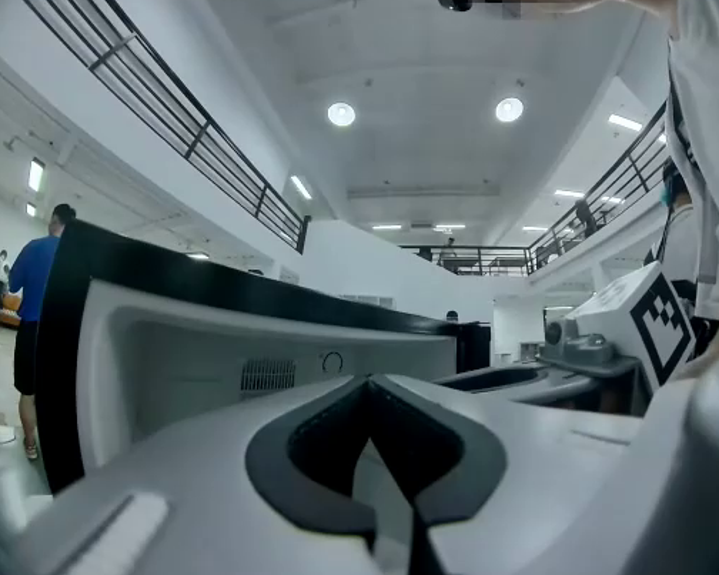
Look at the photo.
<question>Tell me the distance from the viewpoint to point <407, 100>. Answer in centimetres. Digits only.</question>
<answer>366</answer>
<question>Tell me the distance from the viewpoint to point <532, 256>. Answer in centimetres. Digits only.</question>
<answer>547</answer>
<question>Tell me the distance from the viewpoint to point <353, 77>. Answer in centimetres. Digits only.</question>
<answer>327</answer>
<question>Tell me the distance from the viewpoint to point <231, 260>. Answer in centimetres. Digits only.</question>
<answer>474</answer>
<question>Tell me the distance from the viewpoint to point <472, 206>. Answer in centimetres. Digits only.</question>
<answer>666</answer>
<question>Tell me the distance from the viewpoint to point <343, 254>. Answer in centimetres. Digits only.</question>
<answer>473</answer>
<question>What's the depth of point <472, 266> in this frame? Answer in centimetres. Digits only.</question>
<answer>608</answer>
